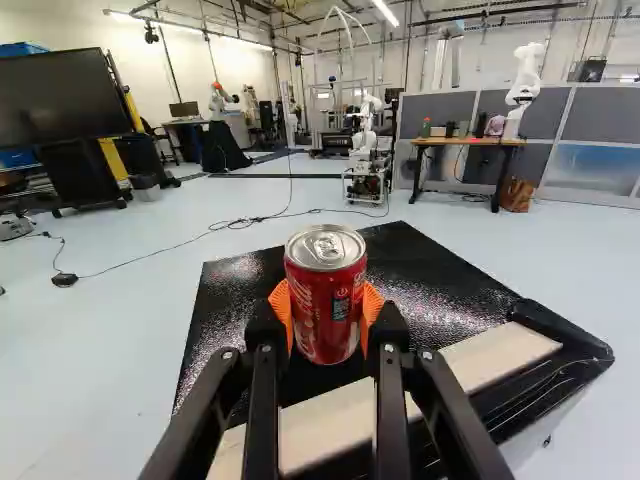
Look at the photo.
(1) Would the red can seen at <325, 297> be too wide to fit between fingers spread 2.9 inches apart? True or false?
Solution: false
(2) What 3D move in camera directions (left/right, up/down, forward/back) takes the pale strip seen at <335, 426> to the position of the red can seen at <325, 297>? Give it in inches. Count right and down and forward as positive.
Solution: (-0.3, -5.3, -2.6)
